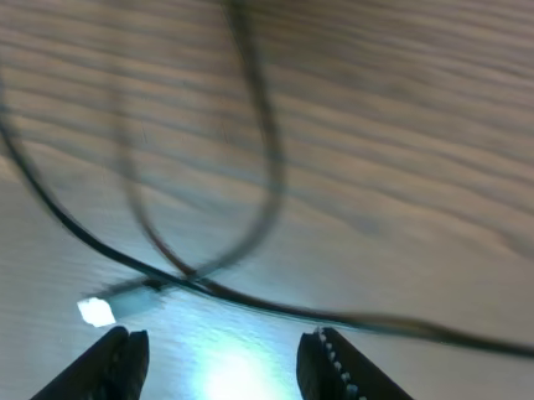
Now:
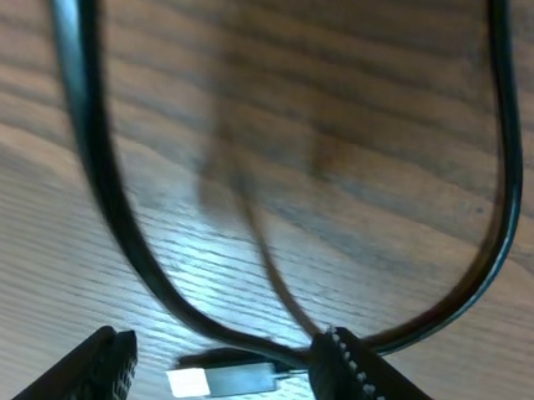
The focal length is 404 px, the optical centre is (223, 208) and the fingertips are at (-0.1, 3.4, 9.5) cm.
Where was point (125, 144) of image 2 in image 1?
[33, 145]
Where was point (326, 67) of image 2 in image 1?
[164, 88]
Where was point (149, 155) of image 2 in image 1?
[52, 152]
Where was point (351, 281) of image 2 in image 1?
[193, 221]
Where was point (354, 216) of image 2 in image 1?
[191, 178]
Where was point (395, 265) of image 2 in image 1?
[219, 207]
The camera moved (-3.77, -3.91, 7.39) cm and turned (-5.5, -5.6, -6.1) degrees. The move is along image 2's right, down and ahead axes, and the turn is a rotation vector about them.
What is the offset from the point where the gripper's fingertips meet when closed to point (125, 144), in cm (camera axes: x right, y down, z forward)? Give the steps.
Match in image 1: (33, 145)
Lens distortion: small
With the camera's turn undone = (33, 145) rotated by (5.5, 5.6, 6.1) degrees = (85, 90)
Parallax in y = 90 − 144 = -54 px
Pixels from centre = 90 − 208 = -118 px
Depth = (focal length × move down − pixels from centre × move ahead) / parallax = (404 × (-3.91) − (-118) × 7.39) / (-54) = (-1579.64 − (-872.02)) / (-54) = -707.62 / (-54) = 13.1 cm
Right of the camera = (x − centre x) × depth / focal length = (125 − 223) × 13.1 / 404 = -3.2 cm
Down from the camera = (y − centre y) × depth / focal length = (144 − 208) × 13.1 / 404 = -2.1 cm
Offset = (right, down, depth) − fingertips = (-3.2, -2.1, 13.1) − (-0.1, 3.4, 9.5) = (-3.1, -5.5, 3.6) cm
Between the fingers? no
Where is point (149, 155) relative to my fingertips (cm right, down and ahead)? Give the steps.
Match in image 1: (52, 152)
Lens distortion: small
With the camera's turn undone = (52, 152) rotated by (5.5, 5.6, 6.1) degrees = (103, 99)
Parallax in y = 99 − 155 = -56 px
Pixels from centre = 99 − 208 = -109 px
Depth = (focal length × move down − pixels from centre × move ahead) / parallax = (404 × (-3.91) − (-109) × 7.39) / (-56) = (-1579.64 − (-805.51)) / (-56) = -774.13 / (-56) = 13.8 cm
Right of the camera = (x − centre x) × depth / focal length = (149 − 223) × 13.8 / 404 = -2.5 cm
Down from the camera = (y − centre y) × depth / focal length = (155 − 208) × 13.8 / 404 = -1.8 cm
Offset = (right, down, depth) − fingertips = (-2.5, -1.8, 13.8) − (-0.1, 3.4, 9.5) = (-2.4, -5.2, 4.3) cm
Between the fingers? no
